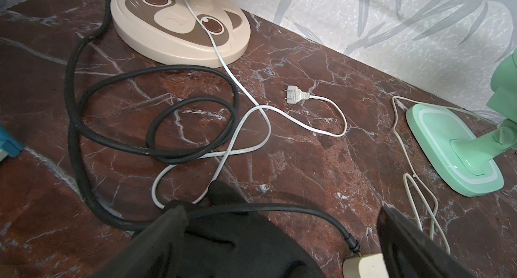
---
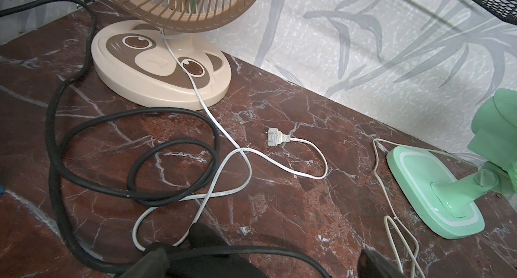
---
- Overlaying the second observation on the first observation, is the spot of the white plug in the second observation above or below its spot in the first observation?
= below
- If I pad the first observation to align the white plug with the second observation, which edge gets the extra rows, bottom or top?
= top
